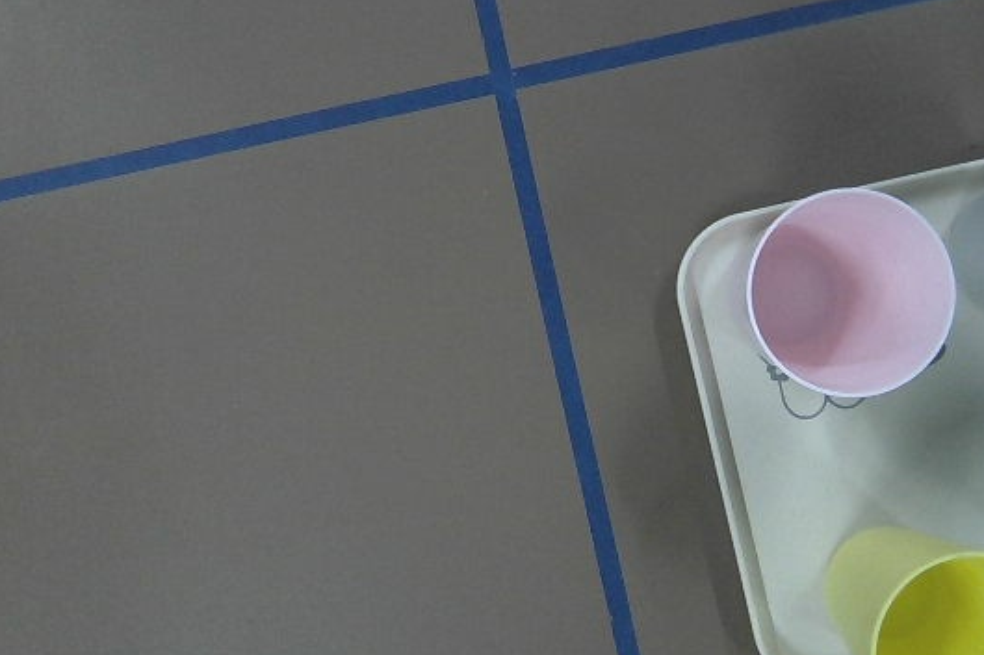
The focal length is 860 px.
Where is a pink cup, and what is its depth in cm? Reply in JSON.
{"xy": [849, 271], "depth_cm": 39.1}
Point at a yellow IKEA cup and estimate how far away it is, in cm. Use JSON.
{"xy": [964, 637], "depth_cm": 36.2}
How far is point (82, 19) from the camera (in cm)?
40.2
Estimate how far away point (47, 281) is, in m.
0.400
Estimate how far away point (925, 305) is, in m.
0.341
